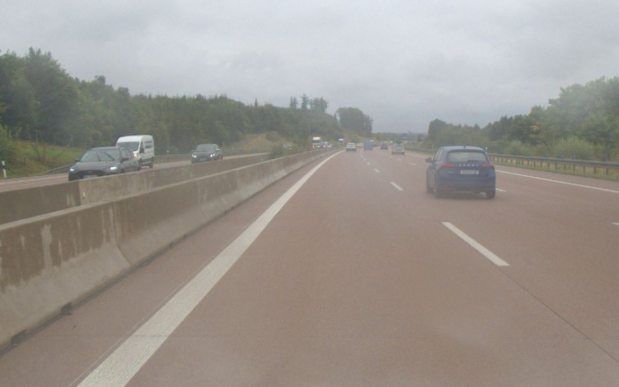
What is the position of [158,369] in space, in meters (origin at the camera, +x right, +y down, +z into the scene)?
(-1.03, 1.15, 6.04)

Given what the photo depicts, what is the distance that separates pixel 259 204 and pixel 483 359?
15.9 m

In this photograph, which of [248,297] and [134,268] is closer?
[248,297]

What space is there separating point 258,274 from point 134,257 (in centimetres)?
151

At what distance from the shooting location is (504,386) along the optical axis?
5.49 metres

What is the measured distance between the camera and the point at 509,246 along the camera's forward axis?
509 inches

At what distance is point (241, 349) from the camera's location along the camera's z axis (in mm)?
6576

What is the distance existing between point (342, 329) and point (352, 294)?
1650mm

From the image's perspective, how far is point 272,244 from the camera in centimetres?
1325

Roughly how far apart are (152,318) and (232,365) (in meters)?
1.85

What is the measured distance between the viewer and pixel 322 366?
5.98 m

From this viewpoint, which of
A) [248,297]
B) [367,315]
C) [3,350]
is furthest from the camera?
[248,297]

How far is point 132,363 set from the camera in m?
6.14

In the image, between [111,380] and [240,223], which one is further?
[240,223]

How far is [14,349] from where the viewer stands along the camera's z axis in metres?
6.49

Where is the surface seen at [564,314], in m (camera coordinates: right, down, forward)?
(2.38, 1.08, 7.94)

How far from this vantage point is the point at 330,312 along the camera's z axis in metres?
7.98

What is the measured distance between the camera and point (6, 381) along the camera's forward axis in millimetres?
5689

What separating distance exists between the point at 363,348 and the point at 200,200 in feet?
33.0

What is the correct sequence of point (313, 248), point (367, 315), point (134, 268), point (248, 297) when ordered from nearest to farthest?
point (367, 315) < point (248, 297) < point (134, 268) < point (313, 248)

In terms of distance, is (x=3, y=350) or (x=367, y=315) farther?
(x=367, y=315)

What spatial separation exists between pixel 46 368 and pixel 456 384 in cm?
279

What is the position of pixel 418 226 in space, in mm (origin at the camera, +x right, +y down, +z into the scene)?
(2069, 602, 16214)
